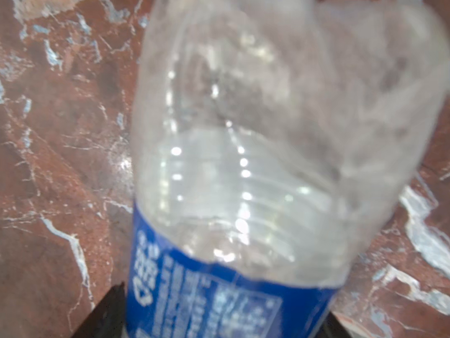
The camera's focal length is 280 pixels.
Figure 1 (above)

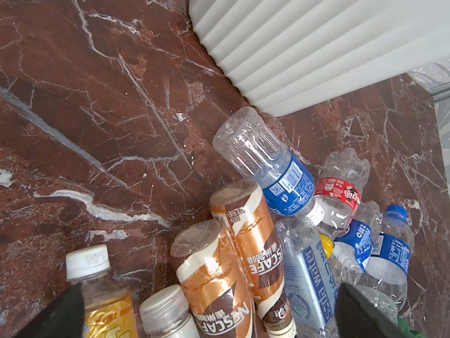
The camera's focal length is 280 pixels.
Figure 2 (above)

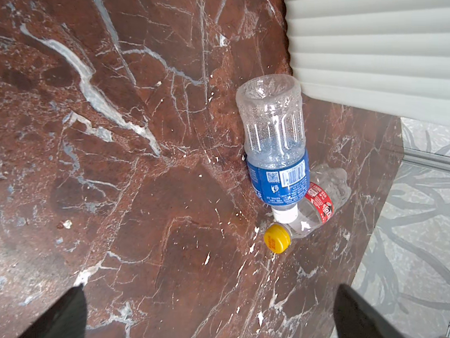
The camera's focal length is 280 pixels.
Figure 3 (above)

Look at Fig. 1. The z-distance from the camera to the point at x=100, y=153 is 11.9 cm.
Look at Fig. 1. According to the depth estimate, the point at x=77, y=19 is 10.3 cm from the camera.
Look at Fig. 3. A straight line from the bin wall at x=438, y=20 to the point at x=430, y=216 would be 77.5 cm long.
